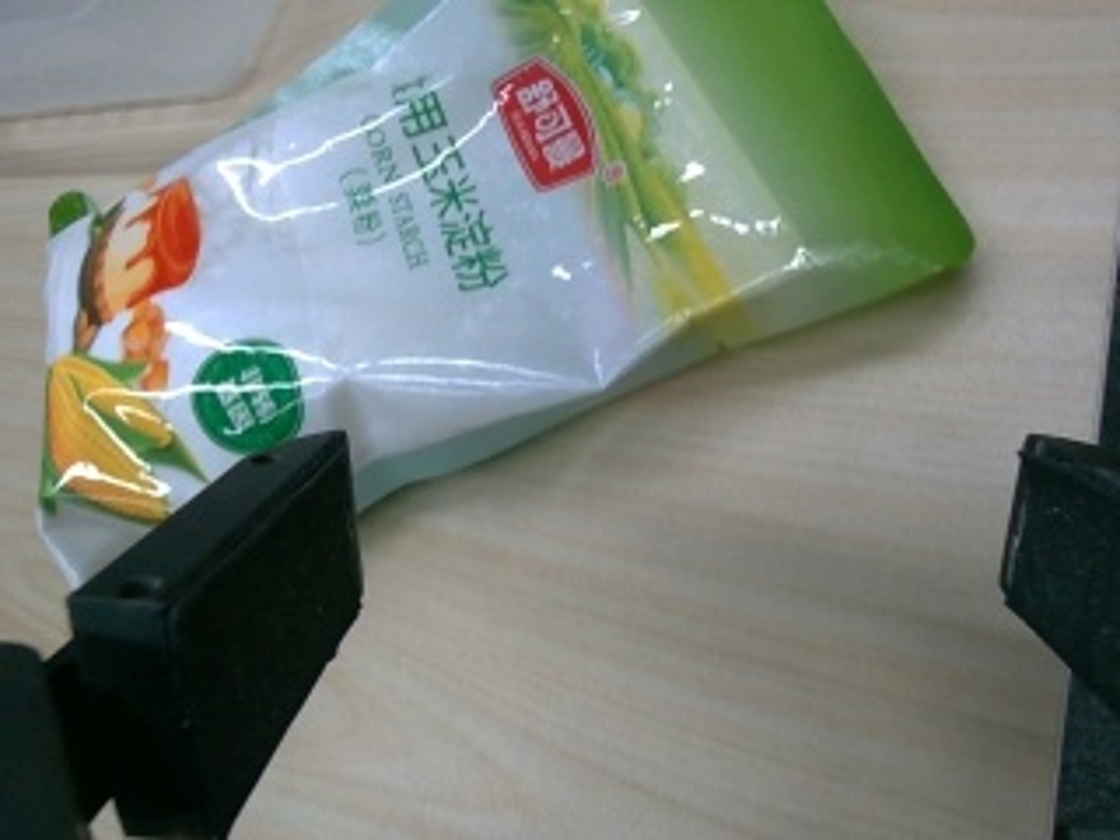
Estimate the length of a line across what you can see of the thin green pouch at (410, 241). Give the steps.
Real size ≈ 19.5 cm
Opposite edges: (45, 389), (859, 59)
Size in the image = √((859 − 45)² + (389 − 59)²) = 878 px
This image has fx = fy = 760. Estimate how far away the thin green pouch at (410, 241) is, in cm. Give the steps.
Distance = focal length × real size ÷ size in the image = 760 × 19.5 ÷ 878 = 16.9 cm
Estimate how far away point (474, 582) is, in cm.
17.5
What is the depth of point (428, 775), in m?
0.165
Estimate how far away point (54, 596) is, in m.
0.239
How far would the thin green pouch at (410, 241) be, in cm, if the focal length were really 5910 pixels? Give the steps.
Distance = focal length × real size ÷ size in the image = 5910 × 19.5 ÷ 878 = 131.3 cm
